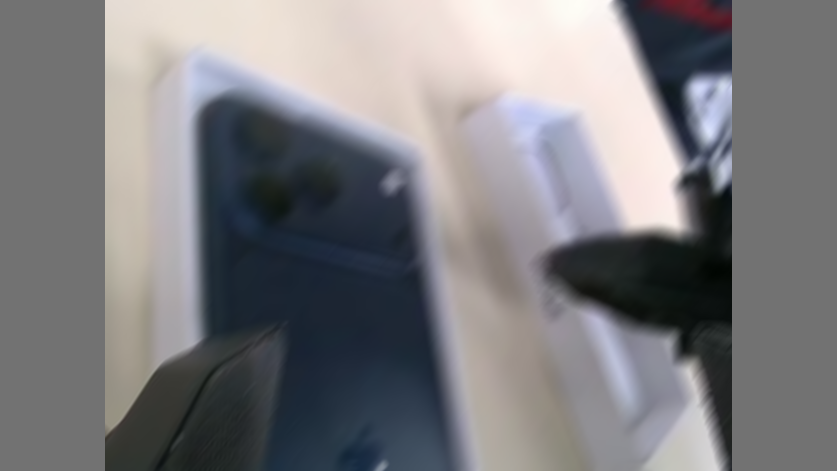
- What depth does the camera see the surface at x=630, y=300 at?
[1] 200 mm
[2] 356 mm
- [1] 200 mm
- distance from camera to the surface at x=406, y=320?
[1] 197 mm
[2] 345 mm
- [1] 197 mm
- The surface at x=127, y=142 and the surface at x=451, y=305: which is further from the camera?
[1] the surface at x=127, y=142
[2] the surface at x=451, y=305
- [2] the surface at x=451, y=305
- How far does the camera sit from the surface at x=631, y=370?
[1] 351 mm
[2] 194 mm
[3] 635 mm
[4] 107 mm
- [1] 351 mm
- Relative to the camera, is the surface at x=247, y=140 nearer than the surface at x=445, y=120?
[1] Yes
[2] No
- [1] Yes
